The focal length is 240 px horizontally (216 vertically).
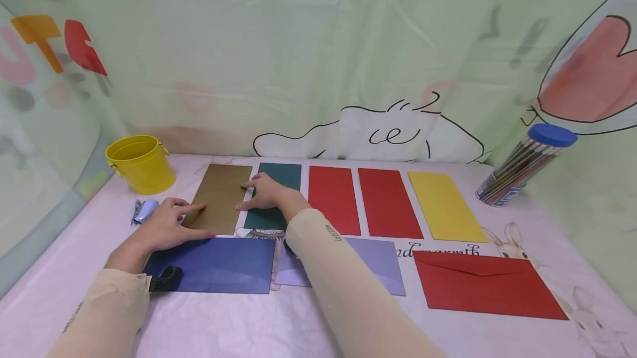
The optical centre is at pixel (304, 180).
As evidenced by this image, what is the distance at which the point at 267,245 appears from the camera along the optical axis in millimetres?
453

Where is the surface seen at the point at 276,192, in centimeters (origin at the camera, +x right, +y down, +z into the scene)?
(-5.0, 2.5, 43.1)

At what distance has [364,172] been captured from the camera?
2.028 feet

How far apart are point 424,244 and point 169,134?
648 mm

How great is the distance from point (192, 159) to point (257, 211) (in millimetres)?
264

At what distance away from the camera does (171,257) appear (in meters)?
0.42

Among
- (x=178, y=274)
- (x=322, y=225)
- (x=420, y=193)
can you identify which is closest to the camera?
(x=322, y=225)

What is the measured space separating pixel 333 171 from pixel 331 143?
3.13 inches

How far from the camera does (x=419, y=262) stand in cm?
43.7

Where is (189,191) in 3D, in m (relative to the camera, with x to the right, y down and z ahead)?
(-0.261, 0.030, 0.545)

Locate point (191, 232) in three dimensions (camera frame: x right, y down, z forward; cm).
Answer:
(-20.2, 10.5, 42.6)

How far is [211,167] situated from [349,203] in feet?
1.17

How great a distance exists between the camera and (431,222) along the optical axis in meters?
0.51

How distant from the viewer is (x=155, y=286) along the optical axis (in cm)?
35.6

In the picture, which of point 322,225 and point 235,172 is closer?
point 322,225

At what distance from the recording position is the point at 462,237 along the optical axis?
0.48 m

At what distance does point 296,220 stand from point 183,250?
232mm

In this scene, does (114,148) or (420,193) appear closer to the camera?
(114,148)

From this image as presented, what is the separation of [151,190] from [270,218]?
280 mm

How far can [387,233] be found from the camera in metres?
0.48

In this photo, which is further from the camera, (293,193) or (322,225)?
(293,193)

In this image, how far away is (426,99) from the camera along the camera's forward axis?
0.48 m

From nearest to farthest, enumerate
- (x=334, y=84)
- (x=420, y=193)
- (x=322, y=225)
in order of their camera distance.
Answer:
(x=322, y=225), (x=334, y=84), (x=420, y=193)
